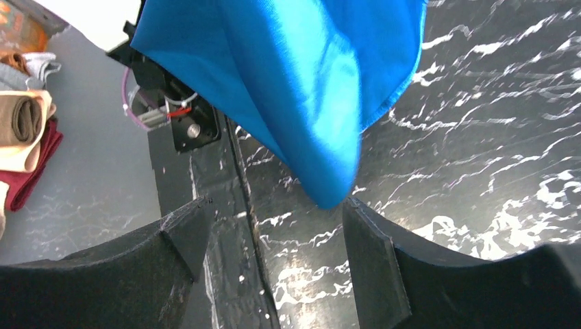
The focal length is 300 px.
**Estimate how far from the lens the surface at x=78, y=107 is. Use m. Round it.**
0.50 meters

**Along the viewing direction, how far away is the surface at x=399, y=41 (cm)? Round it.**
25 centimeters

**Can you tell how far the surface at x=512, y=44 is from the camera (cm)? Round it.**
37 centimeters

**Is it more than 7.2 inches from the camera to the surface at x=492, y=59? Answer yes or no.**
Yes

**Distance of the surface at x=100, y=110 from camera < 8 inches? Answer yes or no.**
No

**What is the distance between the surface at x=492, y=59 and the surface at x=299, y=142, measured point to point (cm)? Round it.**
32 centimeters

